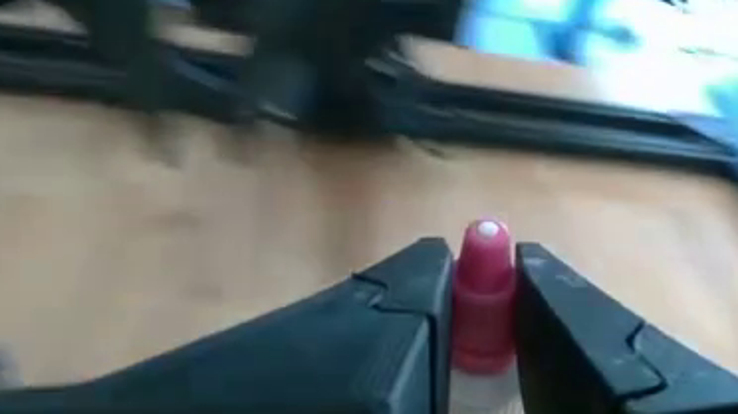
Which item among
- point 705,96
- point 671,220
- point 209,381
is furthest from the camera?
point 705,96

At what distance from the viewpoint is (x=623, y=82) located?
2.043 ft

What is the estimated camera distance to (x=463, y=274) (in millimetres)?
92

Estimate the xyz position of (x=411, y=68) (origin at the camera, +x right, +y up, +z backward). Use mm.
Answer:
(35, 113, -514)

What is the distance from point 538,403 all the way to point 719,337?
383mm

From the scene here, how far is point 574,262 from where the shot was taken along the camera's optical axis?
0.434 meters

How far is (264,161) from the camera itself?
460mm

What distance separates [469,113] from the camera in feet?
1.732

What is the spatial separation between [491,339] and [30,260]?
33.9 cm

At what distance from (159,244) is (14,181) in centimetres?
10.2

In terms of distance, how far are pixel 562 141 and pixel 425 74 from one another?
0.436 ft

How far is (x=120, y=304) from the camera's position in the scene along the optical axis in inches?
13.94

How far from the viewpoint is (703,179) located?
1.762 ft

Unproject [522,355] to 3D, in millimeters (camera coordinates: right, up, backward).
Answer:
(22, -21, -90)

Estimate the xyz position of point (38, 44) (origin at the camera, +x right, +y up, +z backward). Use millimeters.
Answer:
(-243, 121, -488)

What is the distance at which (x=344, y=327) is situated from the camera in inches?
2.79

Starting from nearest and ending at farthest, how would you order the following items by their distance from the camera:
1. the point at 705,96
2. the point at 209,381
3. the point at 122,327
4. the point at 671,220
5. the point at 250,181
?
the point at 209,381 → the point at 122,327 → the point at 250,181 → the point at 671,220 → the point at 705,96

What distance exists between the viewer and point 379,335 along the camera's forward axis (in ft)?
0.236

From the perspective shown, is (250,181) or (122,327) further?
(250,181)

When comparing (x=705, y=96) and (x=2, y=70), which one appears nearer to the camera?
(x=2, y=70)

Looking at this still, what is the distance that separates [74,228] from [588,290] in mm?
362

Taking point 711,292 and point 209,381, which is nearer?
point 209,381
